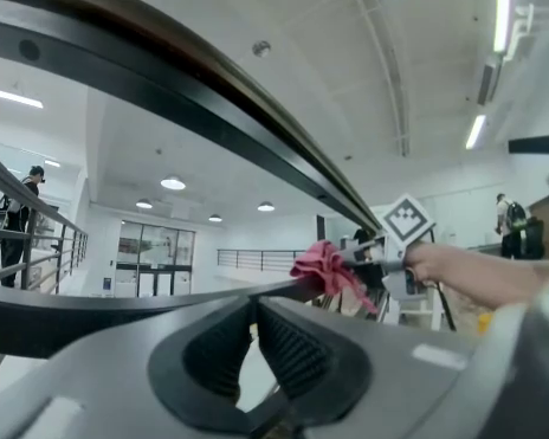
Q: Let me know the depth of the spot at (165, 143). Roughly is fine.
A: Around 2.8 meters.
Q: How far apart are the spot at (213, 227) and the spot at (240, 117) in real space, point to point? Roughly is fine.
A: Around 8.2 meters.
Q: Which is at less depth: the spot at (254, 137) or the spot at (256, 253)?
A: The spot at (254, 137).
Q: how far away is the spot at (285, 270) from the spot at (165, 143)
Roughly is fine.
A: Around 5.2 meters.
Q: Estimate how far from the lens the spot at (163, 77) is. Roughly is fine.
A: Around 0.1 meters.
